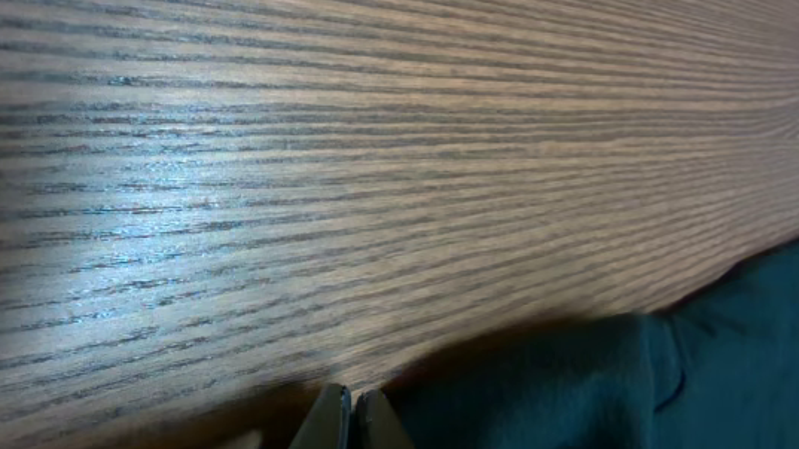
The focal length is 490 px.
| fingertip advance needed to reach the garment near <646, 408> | 4.6 cm. |
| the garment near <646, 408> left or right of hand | Right. |
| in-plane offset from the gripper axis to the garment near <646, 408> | 9.6 cm right, 4.7 cm down. |
